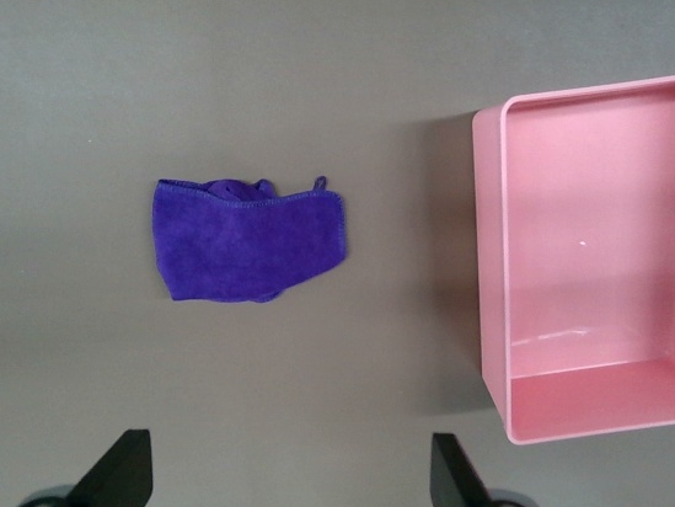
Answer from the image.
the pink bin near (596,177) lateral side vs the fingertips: Right
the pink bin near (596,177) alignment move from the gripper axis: Right 11.3 inches, up 4.5 inches
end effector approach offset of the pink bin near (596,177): 12.9 inches
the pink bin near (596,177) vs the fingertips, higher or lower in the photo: Higher
